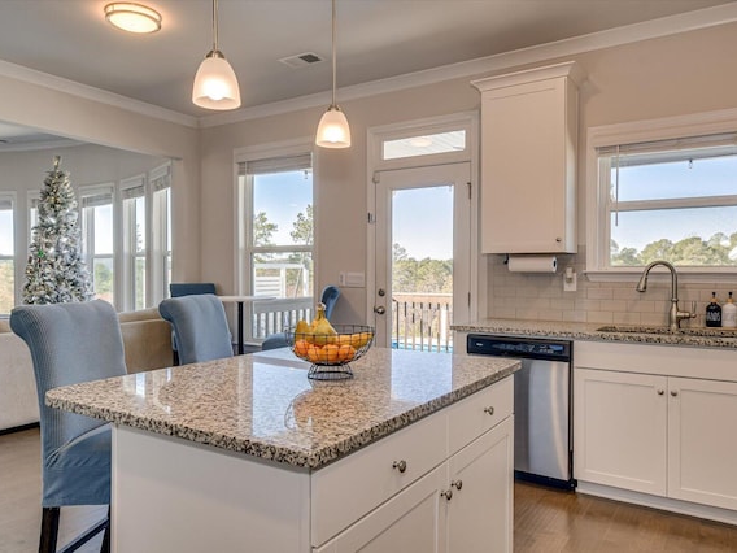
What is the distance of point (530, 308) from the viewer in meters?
3.80

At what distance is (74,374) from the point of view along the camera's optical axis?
204 cm

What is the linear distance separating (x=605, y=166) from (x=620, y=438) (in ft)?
5.56

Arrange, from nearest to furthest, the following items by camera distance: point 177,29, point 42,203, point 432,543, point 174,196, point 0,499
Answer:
point 432,543, point 0,499, point 177,29, point 174,196, point 42,203

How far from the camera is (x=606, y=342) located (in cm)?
301

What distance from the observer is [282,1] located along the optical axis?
3122 mm

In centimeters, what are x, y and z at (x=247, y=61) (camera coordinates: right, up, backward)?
(-88, 155, -401)

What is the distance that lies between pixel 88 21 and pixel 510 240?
9.61 feet

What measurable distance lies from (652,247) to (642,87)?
3.24ft

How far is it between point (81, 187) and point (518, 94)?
249 inches

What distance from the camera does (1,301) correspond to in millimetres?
7907

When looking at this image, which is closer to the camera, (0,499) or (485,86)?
(0,499)

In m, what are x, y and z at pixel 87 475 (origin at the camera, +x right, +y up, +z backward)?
(-0.97, -0.69, -1.92)

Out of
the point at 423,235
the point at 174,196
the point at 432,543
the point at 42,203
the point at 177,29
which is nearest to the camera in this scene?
the point at 432,543

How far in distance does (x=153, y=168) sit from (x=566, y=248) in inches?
192

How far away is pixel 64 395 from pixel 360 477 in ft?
3.00

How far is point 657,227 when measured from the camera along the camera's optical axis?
11.3ft

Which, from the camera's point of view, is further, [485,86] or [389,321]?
[389,321]

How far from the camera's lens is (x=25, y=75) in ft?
13.6

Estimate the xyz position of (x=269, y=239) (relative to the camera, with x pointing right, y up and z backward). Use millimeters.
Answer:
(-931, 347, -5213)

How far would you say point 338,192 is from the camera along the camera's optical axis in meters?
4.67

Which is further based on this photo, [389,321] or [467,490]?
[389,321]

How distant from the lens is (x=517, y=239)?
3533mm
